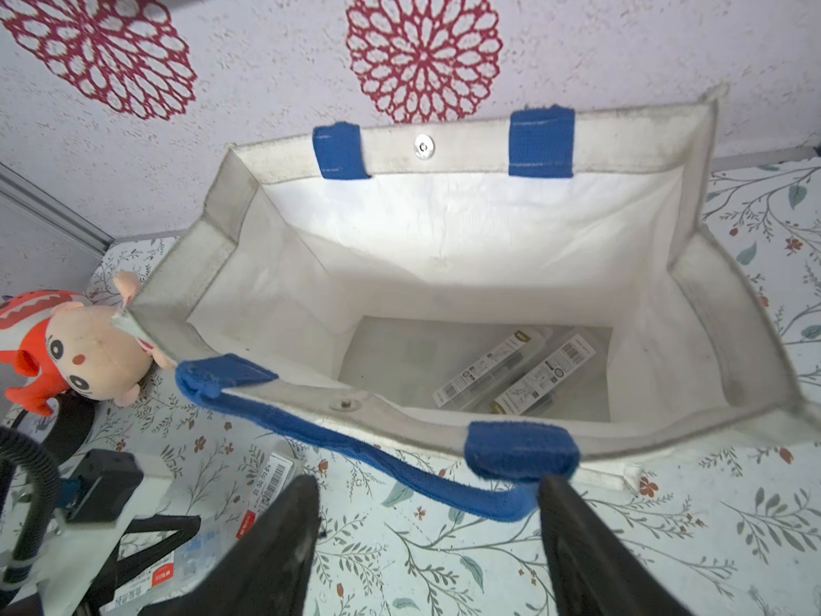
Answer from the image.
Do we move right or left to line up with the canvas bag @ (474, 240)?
right

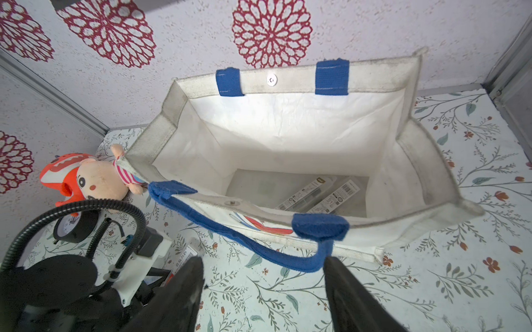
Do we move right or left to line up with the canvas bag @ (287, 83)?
right

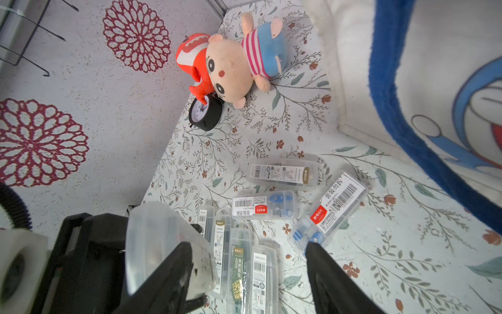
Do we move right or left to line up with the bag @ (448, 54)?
right

